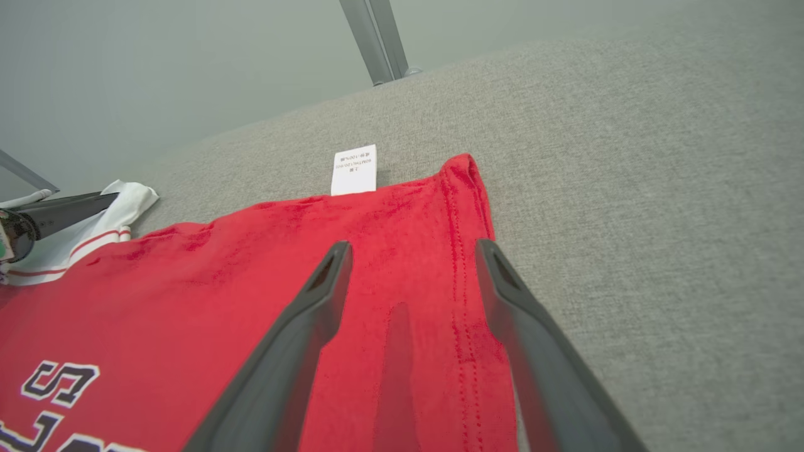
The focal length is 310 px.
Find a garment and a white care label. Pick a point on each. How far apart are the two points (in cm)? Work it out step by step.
Garment: pixel (149, 322), depth ≈ 17.2 cm
White care label: pixel (355, 162), depth ≈ 18.1 cm
Difference across the image ≈ 14.9 cm
Depth difference = 18.1 - 17.2 = 0.9 cm
Total distance = sqrt(difference across the image^2 + depth difference^2) = sqrt(14.9^2 + 0.9^2) = 14.9 cm
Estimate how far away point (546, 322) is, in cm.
7.3
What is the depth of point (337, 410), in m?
0.119
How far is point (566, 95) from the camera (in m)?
0.198
